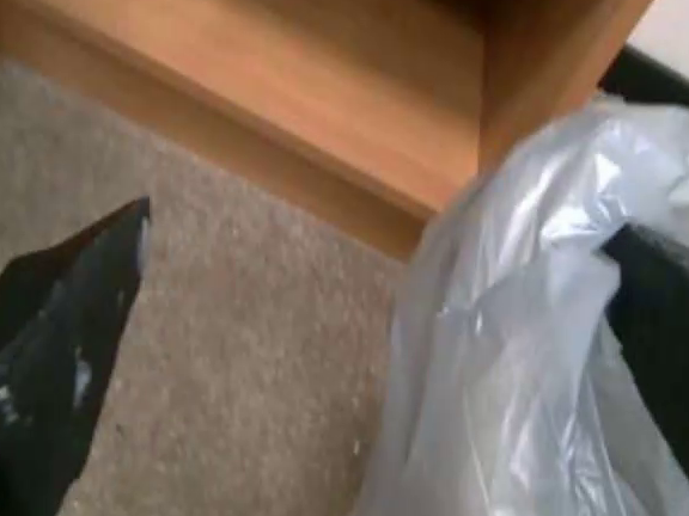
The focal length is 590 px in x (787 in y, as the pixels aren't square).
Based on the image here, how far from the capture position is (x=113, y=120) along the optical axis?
0.45m

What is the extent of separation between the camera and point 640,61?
64.8 cm

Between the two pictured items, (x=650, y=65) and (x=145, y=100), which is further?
(x=650, y=65)

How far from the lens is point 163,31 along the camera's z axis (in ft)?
1.38

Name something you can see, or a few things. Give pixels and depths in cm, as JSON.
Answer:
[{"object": "carpet", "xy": [226, 363], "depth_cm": 40.7}]

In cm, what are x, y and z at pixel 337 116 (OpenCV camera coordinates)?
(-0.5, -8.1, 44.3)

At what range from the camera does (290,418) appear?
1.339 feet

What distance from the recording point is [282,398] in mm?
412

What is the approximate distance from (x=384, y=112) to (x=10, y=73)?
29.0cm

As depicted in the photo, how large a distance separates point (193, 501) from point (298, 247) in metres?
0.16

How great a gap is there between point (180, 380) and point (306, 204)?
0.474 feet

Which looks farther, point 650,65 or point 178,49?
point 650,65

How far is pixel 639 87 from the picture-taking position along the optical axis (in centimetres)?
66.6

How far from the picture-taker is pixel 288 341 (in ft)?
1.41

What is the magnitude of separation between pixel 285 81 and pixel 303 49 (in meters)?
0.04

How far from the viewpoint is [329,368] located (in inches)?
16.98

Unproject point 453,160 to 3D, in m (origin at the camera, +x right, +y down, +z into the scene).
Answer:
(0.086, -0.058, 0.463)
